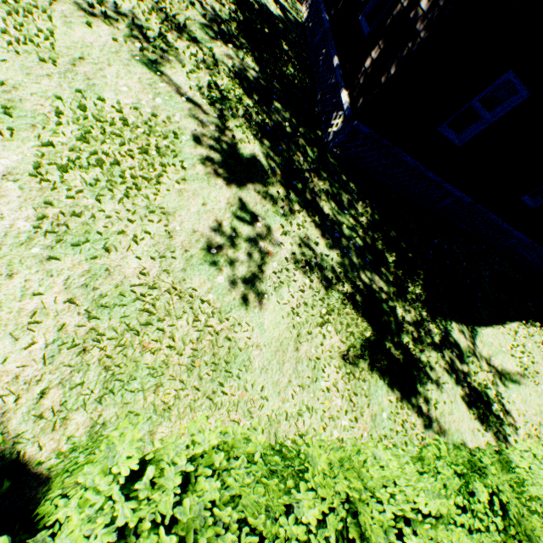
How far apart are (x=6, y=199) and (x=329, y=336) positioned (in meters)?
4.76

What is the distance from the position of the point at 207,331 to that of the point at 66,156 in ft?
9.70

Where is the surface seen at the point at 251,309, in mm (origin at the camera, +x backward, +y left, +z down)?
(-4148, 305, 577)

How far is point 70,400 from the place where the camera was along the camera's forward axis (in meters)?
2.55

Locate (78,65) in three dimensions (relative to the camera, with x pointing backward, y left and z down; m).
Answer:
(-4.29, 3.05, -3.25)

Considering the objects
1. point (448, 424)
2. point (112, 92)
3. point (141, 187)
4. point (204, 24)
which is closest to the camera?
point (141, 187)

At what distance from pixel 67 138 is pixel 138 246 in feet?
5.89

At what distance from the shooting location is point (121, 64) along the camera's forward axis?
4.79m

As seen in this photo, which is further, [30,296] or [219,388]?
[219,388]

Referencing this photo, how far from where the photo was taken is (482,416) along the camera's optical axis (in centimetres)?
622

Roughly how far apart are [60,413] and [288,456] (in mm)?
2189

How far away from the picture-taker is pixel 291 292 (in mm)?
4711

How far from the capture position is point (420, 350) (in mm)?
5934

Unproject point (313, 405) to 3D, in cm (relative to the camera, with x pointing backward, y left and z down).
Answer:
(-404, -62, 199)

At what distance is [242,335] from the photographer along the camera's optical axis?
153 inches

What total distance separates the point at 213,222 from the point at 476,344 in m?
7.83

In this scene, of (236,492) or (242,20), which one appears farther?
(242,20)

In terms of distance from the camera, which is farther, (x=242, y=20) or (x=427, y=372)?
(x=242, y=20)

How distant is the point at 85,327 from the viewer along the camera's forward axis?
294cm

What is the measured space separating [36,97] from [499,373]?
37.1ft

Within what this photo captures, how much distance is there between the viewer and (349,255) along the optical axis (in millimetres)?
6051

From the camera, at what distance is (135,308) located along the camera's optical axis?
3287mm

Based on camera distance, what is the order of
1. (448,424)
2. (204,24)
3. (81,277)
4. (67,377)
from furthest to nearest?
(204,24) > (448,424) > (81,277) > (67,377)
